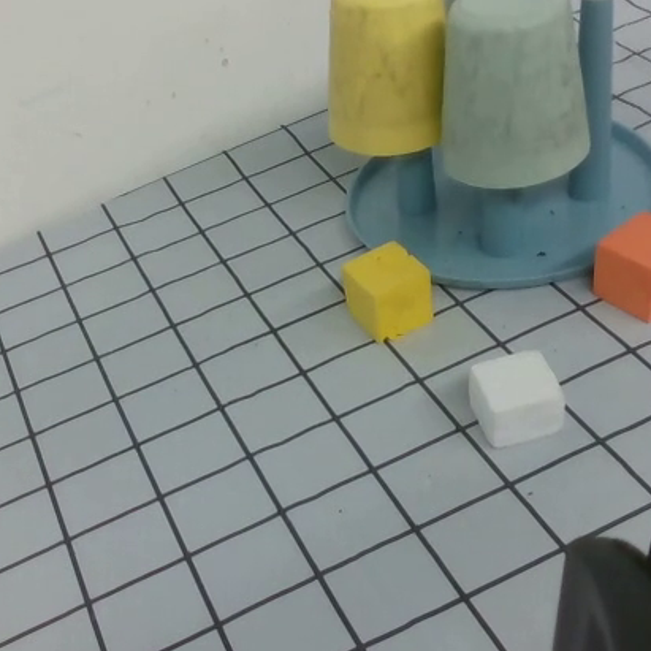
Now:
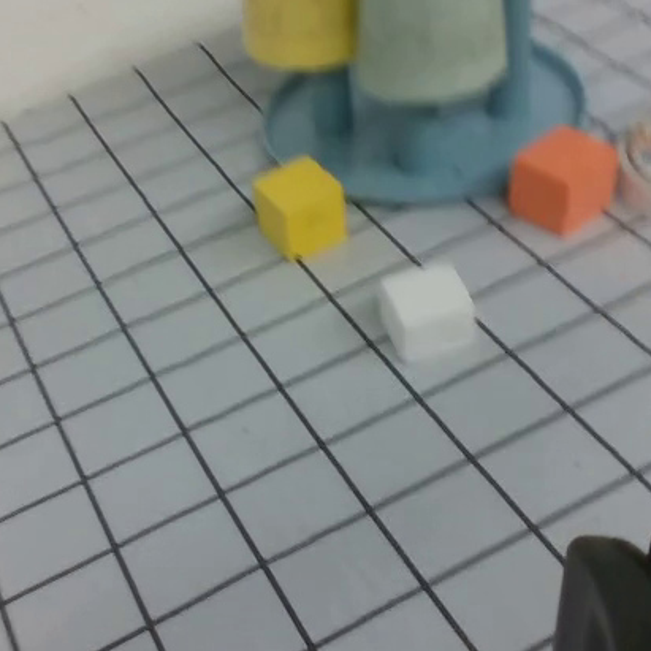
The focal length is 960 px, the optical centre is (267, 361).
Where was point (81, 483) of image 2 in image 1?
[184, 559]
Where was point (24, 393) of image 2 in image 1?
[129, 470]
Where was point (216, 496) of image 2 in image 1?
[313, 577]
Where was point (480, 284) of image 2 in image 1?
[569, 371]
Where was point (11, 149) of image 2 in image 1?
[111, 231]
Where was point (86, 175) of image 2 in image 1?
[181, 255]
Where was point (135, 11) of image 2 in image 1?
[227, 99]
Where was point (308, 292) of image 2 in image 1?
[397, 374]
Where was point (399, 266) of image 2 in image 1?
[488, 351]
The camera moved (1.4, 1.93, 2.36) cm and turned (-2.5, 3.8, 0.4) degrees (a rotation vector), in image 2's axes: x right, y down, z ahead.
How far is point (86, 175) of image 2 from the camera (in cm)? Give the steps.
In image 1: (181, 255)
Lens distortion: small
With the camera's turn undone = (181, 255) rotated by (2.5, -3.8, -0.4) degrees = (115, 212)
Shift in y = 212 - 175 = 37 px
Pixels from centre = 212 - 361 = -149 px
Depth = (focal length * move down - pixels from centre * move ahead) / shift = (960 * 1.93 - (-149) * 2.36) / 37 = (1852.8 - (-351.64)) / 37 = 2204.44 / 37 = 59.6 cm
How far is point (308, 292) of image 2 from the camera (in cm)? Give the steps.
In image 1: (397, 374)
Lens distortion: small
With the camera's turn undone = (397, 374) rotated by (2.5, -3.8, -0.4) degrees = (333, 331)
Shift in y = 331 - 292 = 39 px
Pixels from centre = 331 - 361 = -30 px
Depth = (focal length * move down - pixels from centre * move ahead) / shift = (960 * 1.93 - (-30) * 2.36) / 39 = (1852.8 - (-70.8)) / 39 = 1923.6 / 39 = 49.3 cm
